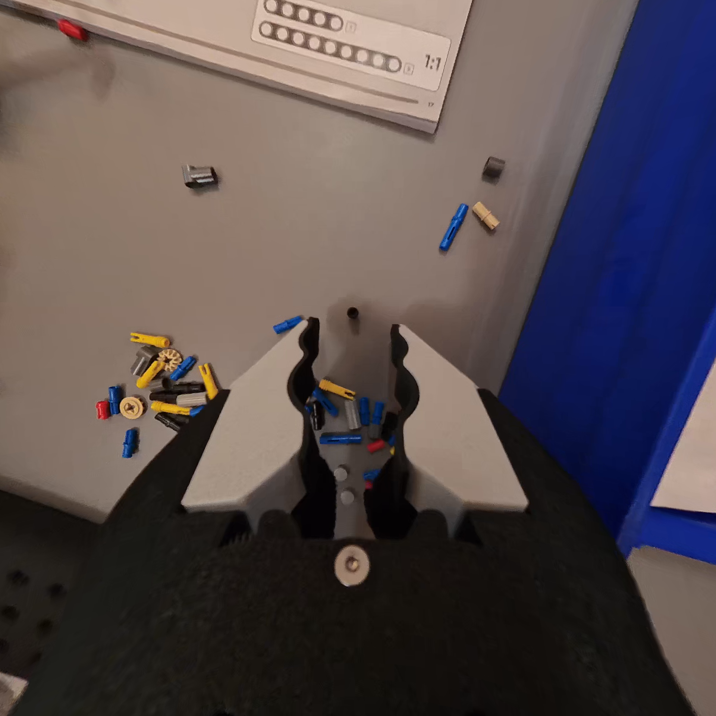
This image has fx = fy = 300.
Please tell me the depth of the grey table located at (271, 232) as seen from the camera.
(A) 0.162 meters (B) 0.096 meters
(A)
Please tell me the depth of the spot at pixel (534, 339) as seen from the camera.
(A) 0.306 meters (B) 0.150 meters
(B)
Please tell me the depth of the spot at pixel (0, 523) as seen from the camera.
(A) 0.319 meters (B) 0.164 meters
(B)
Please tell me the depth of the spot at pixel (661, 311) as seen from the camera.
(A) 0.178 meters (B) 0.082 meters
(B)
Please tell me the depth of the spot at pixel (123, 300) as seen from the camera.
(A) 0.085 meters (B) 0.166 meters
(B)
